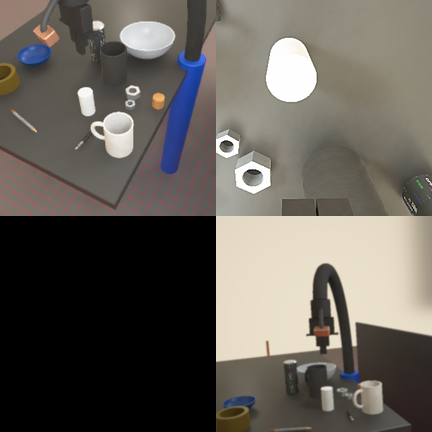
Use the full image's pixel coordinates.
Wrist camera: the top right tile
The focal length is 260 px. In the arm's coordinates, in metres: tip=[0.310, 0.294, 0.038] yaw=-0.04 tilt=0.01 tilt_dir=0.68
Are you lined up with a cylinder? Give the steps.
Cylinder: pixel (290, 71)
Going straight down, the gripper lands at: (296, 90)
Gap right in the picture ≈ -0.005 m
Gap up in the picture ≈ 0.016 m
Picture right, in the arm's axes = (cos(yaw), sin(yaw)) = (cos(-0.04), sin(-0.04)) = (0.999, -0.040)
Picture up, in the arm's axes = (-sin(yaw), cos(yaw)) = (0.040, 0.999)
Move = gap right * picture right + gap up * picture up = -0.005 * (0.999, -0.040) + 0.016 * (0.040, 0.999) = (-0.004, 0.016) m
New position = tip + move = (0.310, 0.294) + (-0.004, 0.016) = (0.306, 0.310) m
Length of the move = sqrt((-0.004)^2 + 0.016^2) = 0.016 m
Lined up (within 0.02 m)? 0.016 < 0.02, so yes
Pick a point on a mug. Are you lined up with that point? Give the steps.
Mug: pixel (366, 204)
Going straight down, the gripper lands at: (296, 90)
Gap right in the picture ≈ 0.061 m
Gap up in the picture ≈ -0.101 m
Picture right, in the arm's axes = (cos(yaw), sin(yaw)) = (cos(-0.04), sin(-0.04)) = (0.999, -0.040)
Picture up, in the arm's axes = (-sin(yaw), cos(yaw)) = (0.040, 0.999)
Move = gap right * picture right + gap up * picture up = 0.061 * (0.999, -0.040) + (-0.101) * (0.040, 0.999) = (0.057, -0.103) m
New position = tip + move = (0.310, 0.294) + (0.057, -0.103) = (0.367, 0.191) m
Length of the move = sqrt(0.057^2 + (-0.103)^2) = 0.118 m
Lined up (within 0.02 m)? 0.118 >= 0.02, so no
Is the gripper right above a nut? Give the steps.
Nut: pixel (226, 148)
Going straight down, the gripper lands at: (296, 90)
Gap right in the picture ≈ -0.075 m
Gap up in the picture ≈ -0.096 m
Picture right, in the arm's axes = (cos(yaw), sin(yaw)) = (cos(-0.04), sin(-0.04)) = (0.999, -0.040)
Picture up, in the arm's axes = (-sin(yaw), cos(yaw)) = (0.040, 0.999)
Move = gap right * picture right + gap up * picture up = -0.075 * (0.999, -0.040) + (-0.096) * (0.040, 0.999) = (-0.079, -0.093) m
New position = tip + move = (0.310, 0.294) + (-0.079, -0.093) = (0.231, 0.201) m
Length of the move = sqrt((-0.079)^2 + (-0.093)^2) = 0.122 m
Lined up (within 0.02 m)? 0.122 >= 0.02, so no
